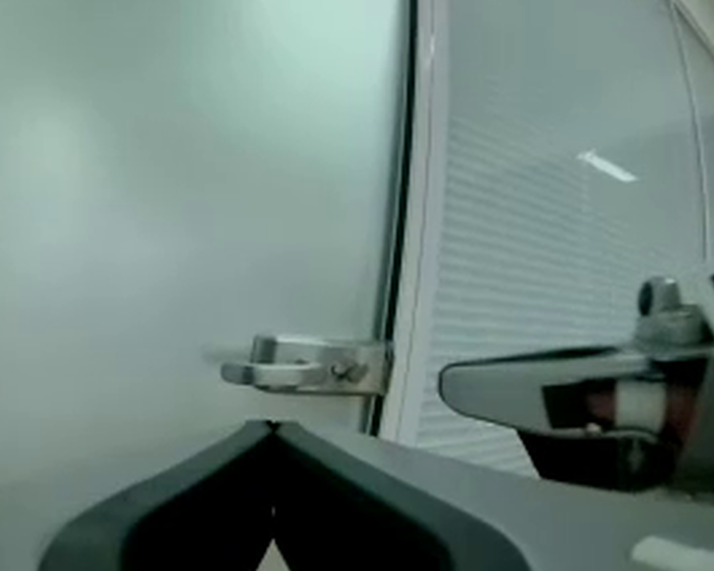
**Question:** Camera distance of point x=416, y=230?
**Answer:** Roughly 21.1 inches

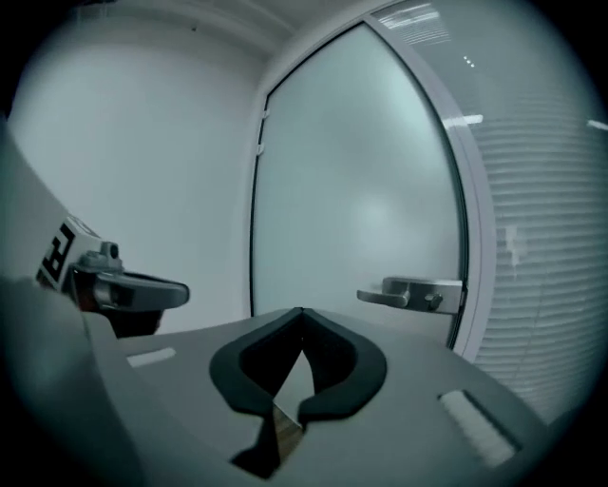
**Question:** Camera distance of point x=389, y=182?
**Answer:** Roughly 11.9 inches

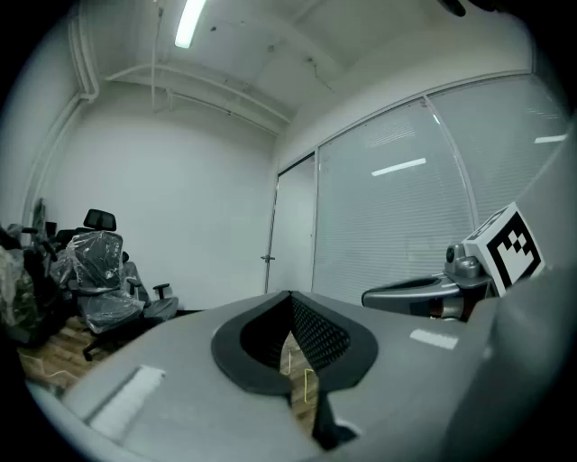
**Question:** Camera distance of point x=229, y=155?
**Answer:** Roughly 72.4 inches

